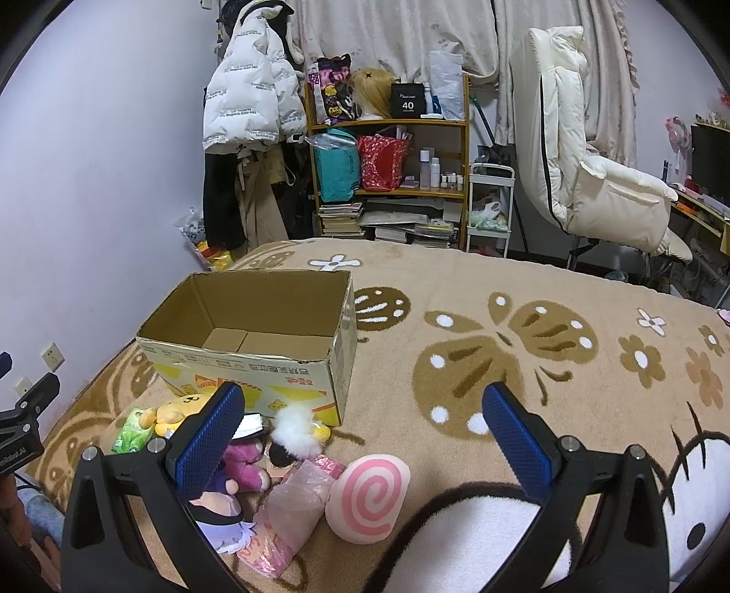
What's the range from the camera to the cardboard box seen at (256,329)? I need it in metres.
0.411 metres

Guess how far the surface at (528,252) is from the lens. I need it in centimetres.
135.5 centimetres

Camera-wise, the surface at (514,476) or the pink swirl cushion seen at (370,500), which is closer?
The pink swirl cushion seen at (370,500)

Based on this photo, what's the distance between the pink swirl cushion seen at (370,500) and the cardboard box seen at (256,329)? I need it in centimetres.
31.1 centimetres

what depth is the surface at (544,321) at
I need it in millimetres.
397 millimetres

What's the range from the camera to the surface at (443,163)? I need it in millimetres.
1219 millimetres

